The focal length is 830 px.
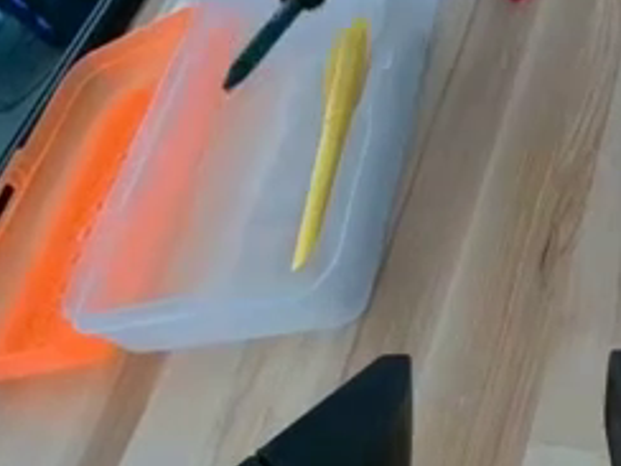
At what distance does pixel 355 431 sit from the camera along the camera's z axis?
0.262ft

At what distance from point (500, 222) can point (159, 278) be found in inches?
6.66

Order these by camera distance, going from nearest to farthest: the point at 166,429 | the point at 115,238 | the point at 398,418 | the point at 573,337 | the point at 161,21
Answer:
the point at 398,418, the point at 573,337, the point at 166,429, the point at 115,238, the point at 161,21

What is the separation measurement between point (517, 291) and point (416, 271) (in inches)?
1.77

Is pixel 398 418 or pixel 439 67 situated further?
pixel 439 67

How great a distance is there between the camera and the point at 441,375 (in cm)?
25.4

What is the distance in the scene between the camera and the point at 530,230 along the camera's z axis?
0.263 m

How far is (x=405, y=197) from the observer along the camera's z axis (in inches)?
12.33

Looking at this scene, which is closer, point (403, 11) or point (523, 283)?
point (523, 283)

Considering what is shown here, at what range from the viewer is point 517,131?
295 mm

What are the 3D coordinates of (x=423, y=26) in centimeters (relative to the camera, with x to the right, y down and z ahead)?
(5.0, -8.9, 35.4)

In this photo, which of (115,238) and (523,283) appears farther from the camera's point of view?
(115,238)

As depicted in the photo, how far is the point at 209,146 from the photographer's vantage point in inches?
16.53

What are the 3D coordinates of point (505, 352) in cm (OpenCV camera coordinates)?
(5.9, 3.6, 24.3)

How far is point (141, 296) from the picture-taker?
1.225 ft

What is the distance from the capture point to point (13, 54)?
3.648 meters

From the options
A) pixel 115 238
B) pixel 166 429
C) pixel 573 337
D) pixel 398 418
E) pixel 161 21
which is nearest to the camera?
pixel 398 418

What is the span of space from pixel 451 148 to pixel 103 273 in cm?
15.5

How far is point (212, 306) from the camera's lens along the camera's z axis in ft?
0.963

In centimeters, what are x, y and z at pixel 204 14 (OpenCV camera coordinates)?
(-5.2, -11.3, 44.0)

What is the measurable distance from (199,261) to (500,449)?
186mm

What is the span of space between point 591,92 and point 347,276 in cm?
10.8

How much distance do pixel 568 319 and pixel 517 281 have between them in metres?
0.026
